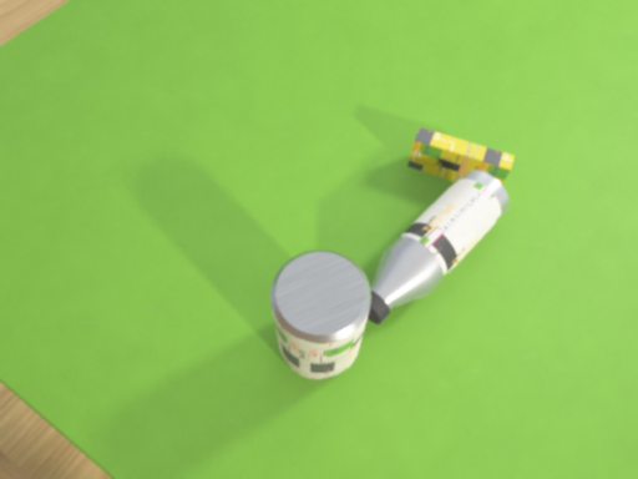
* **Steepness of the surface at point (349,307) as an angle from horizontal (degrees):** 0 degrees
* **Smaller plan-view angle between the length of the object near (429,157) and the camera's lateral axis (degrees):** 22 degrees
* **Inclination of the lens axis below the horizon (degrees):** 60 degrees
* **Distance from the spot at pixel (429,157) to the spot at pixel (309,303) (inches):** 10 inches
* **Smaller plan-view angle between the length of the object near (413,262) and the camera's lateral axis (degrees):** 46 degrees
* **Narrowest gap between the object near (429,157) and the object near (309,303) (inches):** 7 inches
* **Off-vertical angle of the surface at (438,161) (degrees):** 0 degrees
